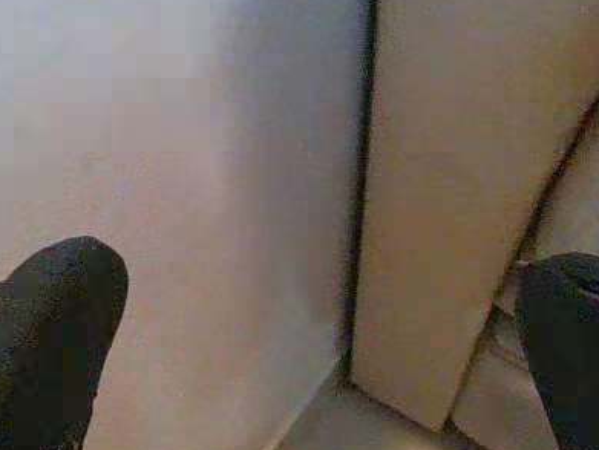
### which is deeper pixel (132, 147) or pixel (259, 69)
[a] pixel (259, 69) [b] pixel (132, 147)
a

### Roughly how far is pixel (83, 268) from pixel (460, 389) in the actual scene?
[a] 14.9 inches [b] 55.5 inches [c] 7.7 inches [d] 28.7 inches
d

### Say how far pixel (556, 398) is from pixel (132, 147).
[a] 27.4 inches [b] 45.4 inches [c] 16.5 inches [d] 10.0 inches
d

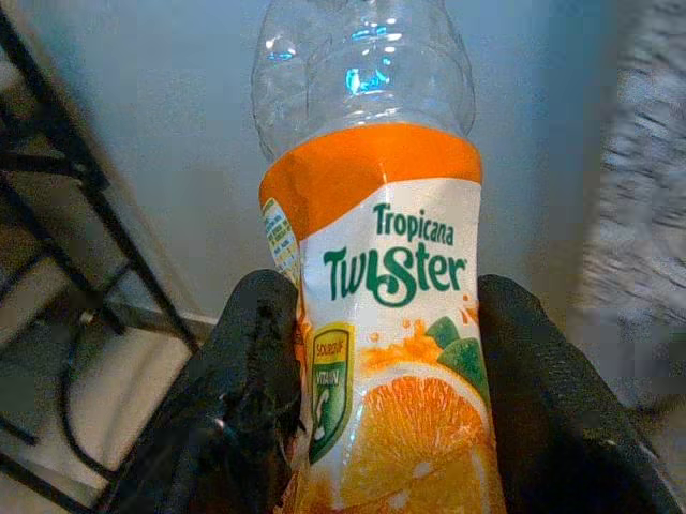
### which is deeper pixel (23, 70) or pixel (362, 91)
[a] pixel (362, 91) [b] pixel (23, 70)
b

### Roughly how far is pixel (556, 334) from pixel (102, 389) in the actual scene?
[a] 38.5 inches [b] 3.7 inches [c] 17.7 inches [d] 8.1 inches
a

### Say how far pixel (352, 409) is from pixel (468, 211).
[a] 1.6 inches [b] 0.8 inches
a

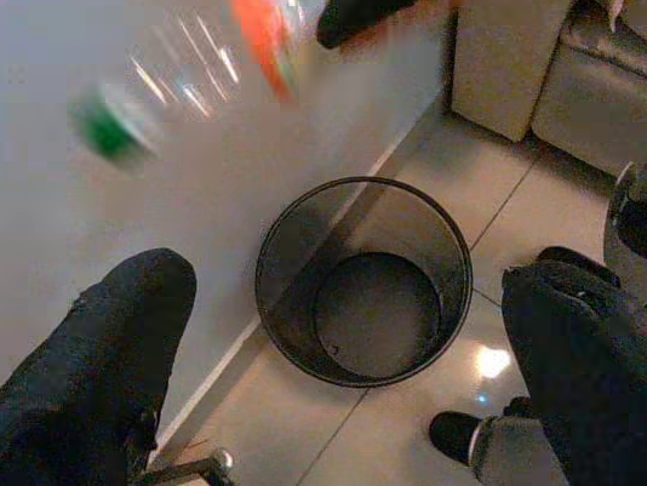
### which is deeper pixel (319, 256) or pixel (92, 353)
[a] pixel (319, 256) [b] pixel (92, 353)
a

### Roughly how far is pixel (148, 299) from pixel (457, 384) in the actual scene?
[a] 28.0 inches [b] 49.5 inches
a

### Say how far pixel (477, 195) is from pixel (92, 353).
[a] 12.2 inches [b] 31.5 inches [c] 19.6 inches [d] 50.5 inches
b

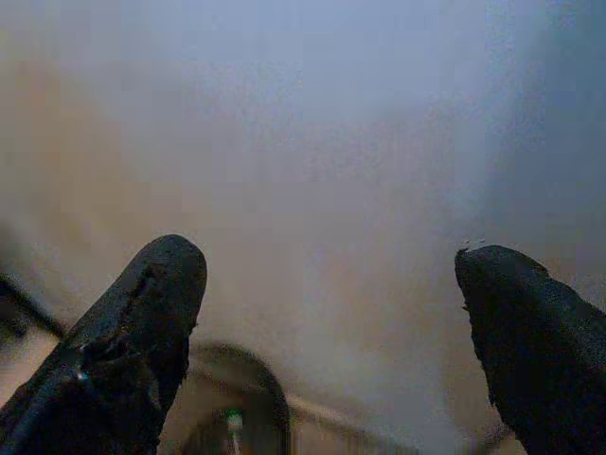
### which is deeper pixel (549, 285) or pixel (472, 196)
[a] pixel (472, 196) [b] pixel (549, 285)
a

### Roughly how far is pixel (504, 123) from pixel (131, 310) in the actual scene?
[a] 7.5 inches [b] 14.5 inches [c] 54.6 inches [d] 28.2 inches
a

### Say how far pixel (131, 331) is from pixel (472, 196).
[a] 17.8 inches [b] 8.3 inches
b

